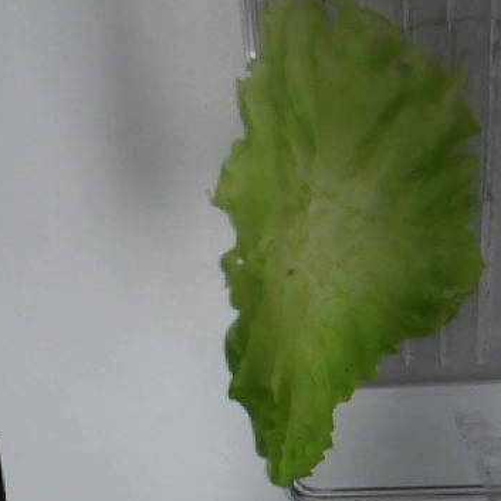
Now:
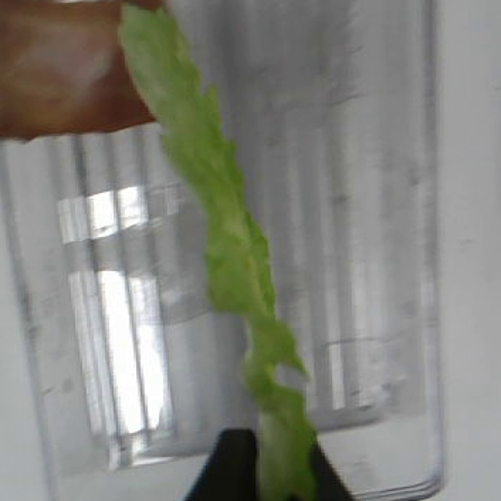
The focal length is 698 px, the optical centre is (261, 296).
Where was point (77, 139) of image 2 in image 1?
out of view
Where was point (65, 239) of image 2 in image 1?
hidden
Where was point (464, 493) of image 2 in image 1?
out of view
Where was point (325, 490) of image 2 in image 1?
on the gripper
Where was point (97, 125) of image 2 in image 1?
out of view
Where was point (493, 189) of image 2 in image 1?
out of view
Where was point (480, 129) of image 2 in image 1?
out of view
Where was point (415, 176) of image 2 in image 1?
out of view
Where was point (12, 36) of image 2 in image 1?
out of view
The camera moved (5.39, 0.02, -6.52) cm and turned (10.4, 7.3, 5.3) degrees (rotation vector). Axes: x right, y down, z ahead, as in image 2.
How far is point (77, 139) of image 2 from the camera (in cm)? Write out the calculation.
In image 1: out of view, so can't triangulate
Depth ≈ 25.2 cm
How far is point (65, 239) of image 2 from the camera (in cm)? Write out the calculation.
In image 1: hidden, so can't triangulate
Depth ≈ 26.0 cm
